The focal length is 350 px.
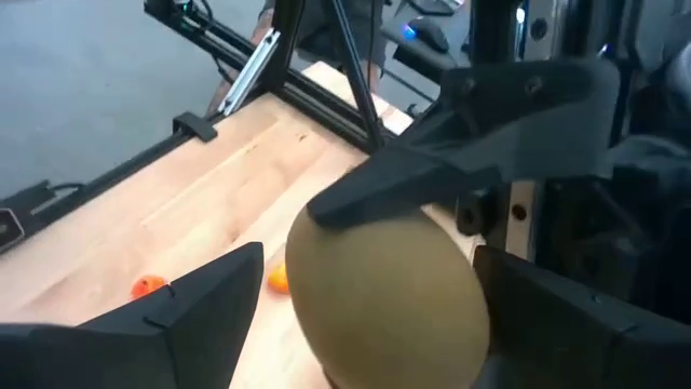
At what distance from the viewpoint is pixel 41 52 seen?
155.7 centimetres

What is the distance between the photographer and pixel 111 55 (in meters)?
1.705

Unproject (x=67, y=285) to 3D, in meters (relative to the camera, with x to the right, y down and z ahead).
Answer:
(-0.257, 0.083, 0.324)

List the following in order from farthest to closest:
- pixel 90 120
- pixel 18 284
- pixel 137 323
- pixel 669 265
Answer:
pixel 90 120 → pixel 18 284 → pixel 669 265 → pixel 137 323

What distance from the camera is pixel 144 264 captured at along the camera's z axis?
36.1 centimetres

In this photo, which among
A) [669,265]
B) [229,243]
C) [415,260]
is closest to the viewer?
[415,260]

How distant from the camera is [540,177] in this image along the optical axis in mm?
95

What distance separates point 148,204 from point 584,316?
434 millimetres

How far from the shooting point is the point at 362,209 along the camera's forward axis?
0.282 ft

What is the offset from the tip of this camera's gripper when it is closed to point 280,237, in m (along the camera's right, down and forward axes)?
(-0.089, 0.032, 0.329)

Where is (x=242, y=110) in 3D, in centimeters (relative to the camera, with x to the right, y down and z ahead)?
(-16.1, -13.8, 56.3)

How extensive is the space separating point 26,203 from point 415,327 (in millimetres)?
401

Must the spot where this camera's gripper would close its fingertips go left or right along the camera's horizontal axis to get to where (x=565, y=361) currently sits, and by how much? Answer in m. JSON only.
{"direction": "right", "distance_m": 0.035}

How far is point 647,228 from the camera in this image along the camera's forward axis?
10.9 cm

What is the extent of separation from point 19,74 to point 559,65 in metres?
2.004

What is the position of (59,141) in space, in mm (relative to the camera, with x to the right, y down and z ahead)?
(-1066, -210, 1311)

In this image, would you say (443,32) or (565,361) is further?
(443,32)

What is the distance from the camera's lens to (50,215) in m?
0.357

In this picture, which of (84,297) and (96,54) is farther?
(96,54)

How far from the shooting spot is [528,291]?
81mm

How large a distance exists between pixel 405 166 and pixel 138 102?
180.2 cm

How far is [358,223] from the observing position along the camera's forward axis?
88 millimetres

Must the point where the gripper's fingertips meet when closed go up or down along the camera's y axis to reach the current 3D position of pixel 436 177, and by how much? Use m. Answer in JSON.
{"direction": "up", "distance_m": 0.023}

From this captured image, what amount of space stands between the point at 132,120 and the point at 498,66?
67.12 inches

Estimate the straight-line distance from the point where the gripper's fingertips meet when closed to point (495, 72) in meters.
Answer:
0.069

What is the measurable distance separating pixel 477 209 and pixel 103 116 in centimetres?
171.5

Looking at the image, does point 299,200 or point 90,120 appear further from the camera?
point 90,120
